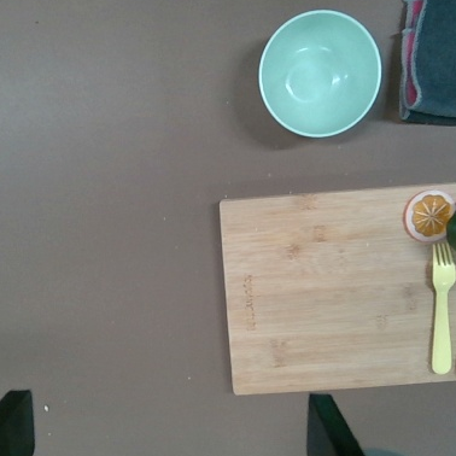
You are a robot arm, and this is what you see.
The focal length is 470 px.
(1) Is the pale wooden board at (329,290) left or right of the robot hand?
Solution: right
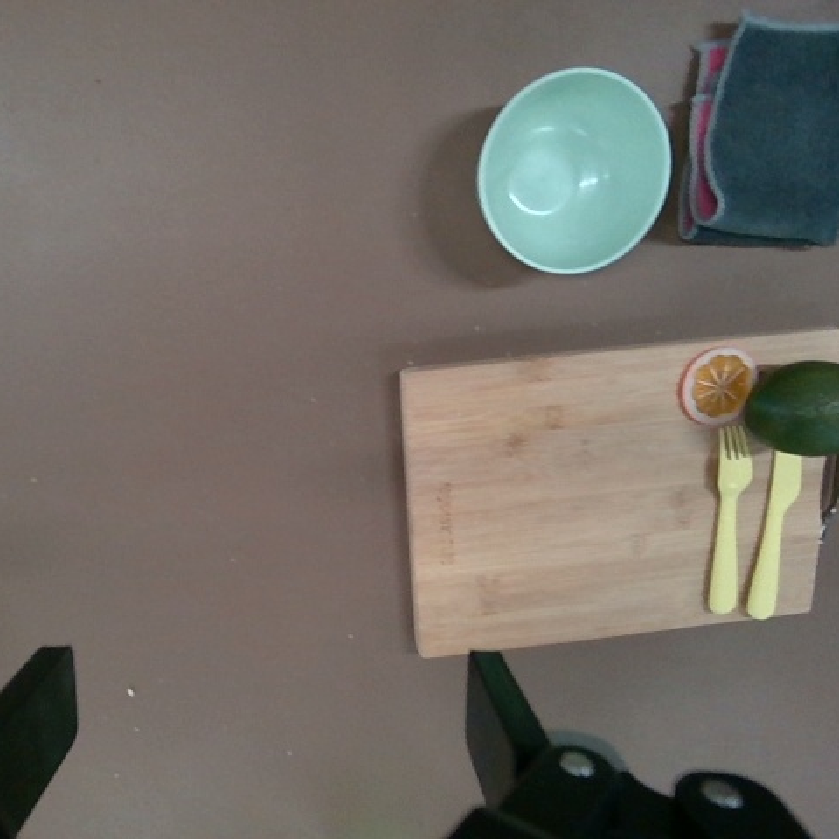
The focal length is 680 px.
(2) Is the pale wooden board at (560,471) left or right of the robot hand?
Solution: right
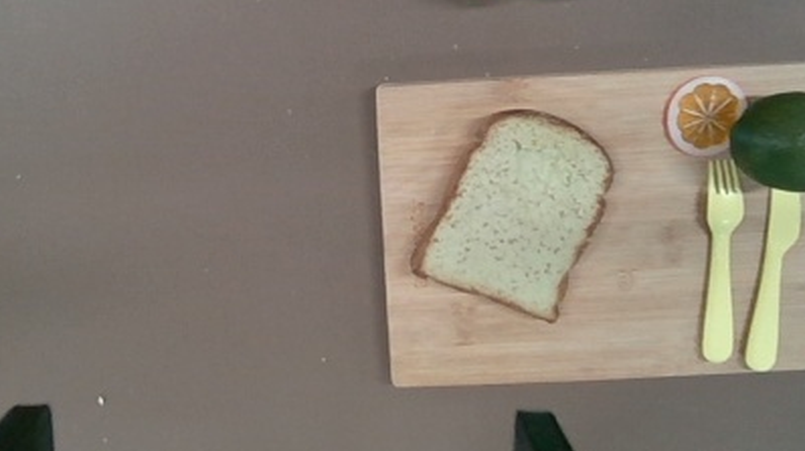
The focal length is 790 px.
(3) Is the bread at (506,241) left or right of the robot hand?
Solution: right
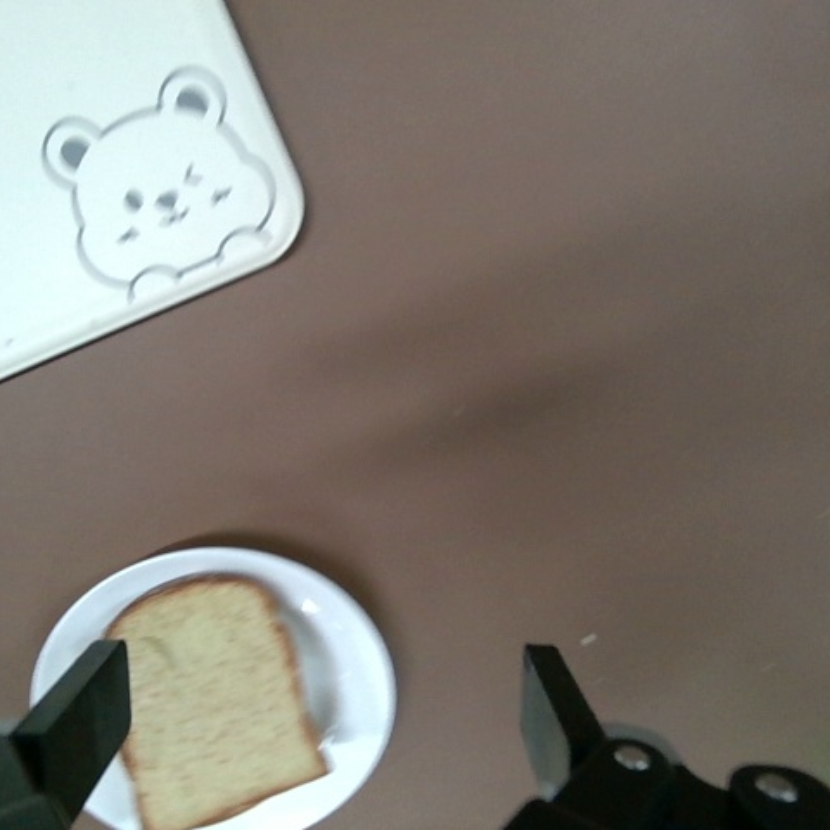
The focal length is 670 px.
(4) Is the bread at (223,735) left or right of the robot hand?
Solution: left
